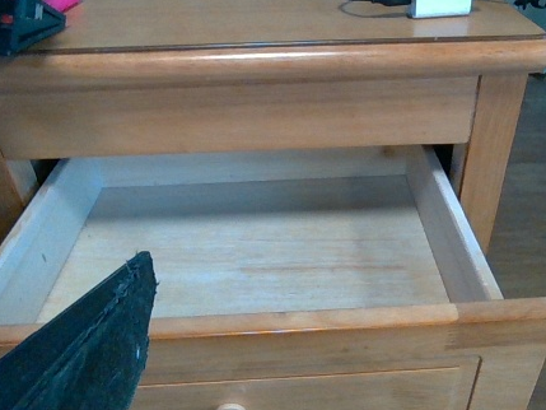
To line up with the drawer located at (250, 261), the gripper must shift left.
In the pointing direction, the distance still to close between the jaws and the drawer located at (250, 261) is 10.6 inches.
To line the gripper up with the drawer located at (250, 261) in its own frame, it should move 2.6 inches left and 9.6 inches down.
